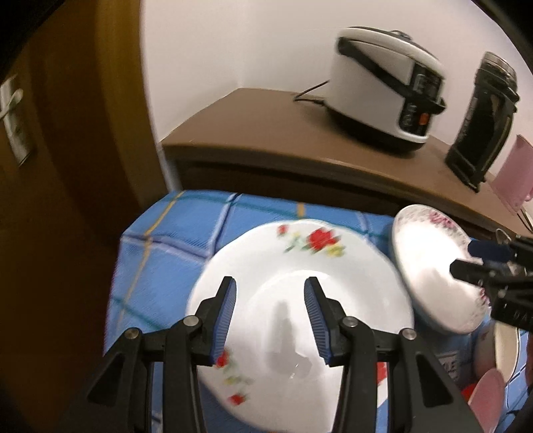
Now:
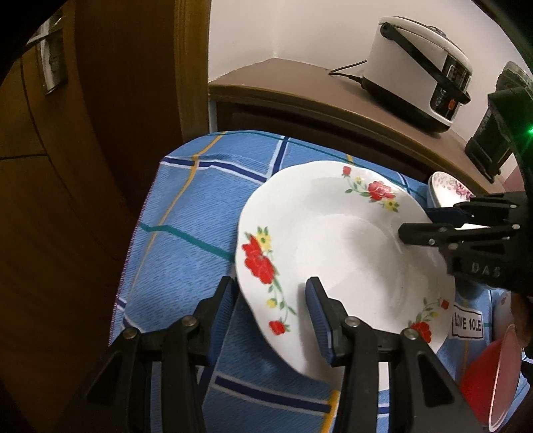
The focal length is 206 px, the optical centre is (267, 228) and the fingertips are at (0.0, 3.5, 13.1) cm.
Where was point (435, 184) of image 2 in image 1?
[403, 221]
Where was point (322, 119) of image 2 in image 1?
[276, 167]
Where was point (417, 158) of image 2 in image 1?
[383, 191]
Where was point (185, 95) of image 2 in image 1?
[134, 166]
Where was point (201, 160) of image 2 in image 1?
[153, 238]
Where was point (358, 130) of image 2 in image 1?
[313, 173]
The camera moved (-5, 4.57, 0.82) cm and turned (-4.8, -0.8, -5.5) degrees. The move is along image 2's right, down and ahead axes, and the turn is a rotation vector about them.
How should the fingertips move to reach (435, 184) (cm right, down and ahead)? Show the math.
Same point in image 1: (403, 221)
Lens distortion: too large to triangulate
Depth by eye ≈ 18.4 cm
Right of the camera ≈ 20.6 cm
Down from the camera ≈ -5.5 cm
Offset = (right, down, depth) − fingertips = (20.6, -5.5, 18.4) − (0.0, 3.5, 13.1) = (20.6, -9.0, 5.3) cm
Between the fingers? no
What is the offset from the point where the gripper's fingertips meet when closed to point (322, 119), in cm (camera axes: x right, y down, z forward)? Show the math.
Same point in image 1: (276, 167)
Lens distortion: too large to triangulate
Depth by eye ≈ 22.6 cm
Right of the camera ≈ 7.0 cm
Down from the camera ≈ -13.8 cm
Offset = (right, down, depth) − fingertips = (7.0, -13.8, 22.6) − (0.0, 3.5, 13.1) = (7.0, -17.3, 9.5) cm
Between the fingers? no
